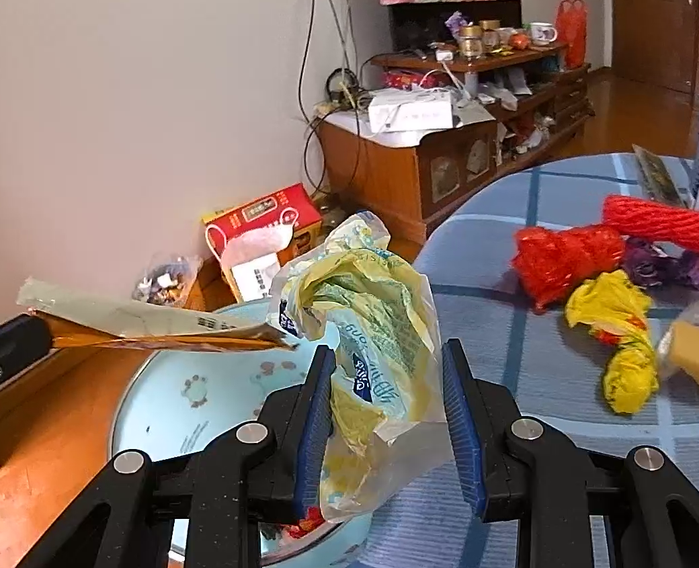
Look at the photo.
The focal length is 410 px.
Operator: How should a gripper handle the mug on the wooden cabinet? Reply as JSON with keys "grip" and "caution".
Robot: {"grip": "hold it gently by the handle or around the body", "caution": "keep it upright and avoid knocking it, as it may break or spill"}
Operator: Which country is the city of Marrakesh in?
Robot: Marrakesh is in Morocco.
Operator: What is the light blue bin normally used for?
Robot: It is normally used for holding rubbish.
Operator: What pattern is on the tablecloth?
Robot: Blue plaid with lighter and darker stripes
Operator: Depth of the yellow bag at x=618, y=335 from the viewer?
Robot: 22.2 cm
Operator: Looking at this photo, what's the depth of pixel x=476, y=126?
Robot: 128.8 cm
